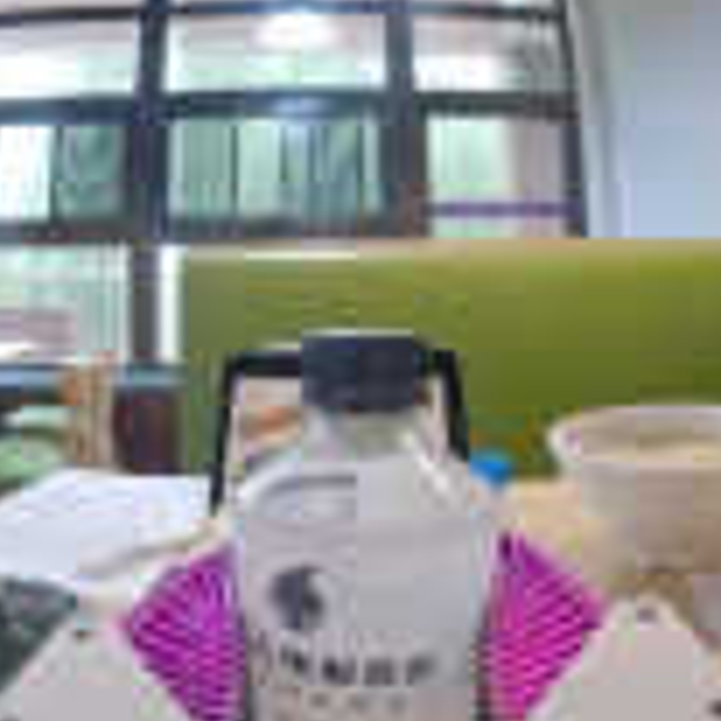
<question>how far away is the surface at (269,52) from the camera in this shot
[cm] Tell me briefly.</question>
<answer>Looking through the camera, the surface at (269,52) is about 295.4 cm away.</answer>
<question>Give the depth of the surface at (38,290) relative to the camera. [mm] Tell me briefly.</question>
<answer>The surface at (38,290) sits 2766 mm from the camera.</answer>
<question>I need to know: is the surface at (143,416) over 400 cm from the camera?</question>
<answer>no</answer>
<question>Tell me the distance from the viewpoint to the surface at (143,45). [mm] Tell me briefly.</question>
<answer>The depth of the surface at (143,45) is 2771 mm.</answer>
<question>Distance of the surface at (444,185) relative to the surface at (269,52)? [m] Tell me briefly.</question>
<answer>From the surface at (269,52) to the surface at (444,185) it is 1.206 m.</answer>
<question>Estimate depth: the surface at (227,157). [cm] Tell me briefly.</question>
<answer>From the lens, the surface at (227,157) is about 296.1 cm away.</answer>
